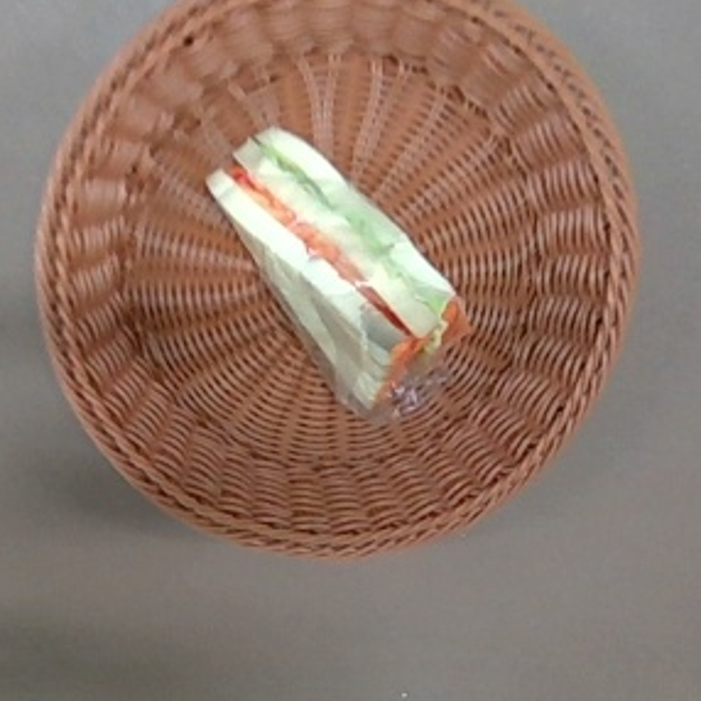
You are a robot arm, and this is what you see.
**Question:** If one were laid flat on top of the other, which could end up completely hidden from above, the sandwich or the basket @ x=180, y=405?
**Answer:** the sandwich

**Question:** Would the claim that the basket @ x=180, y=405 is larger than the sandwich be incorrect for the real objects?
**Answer:** no

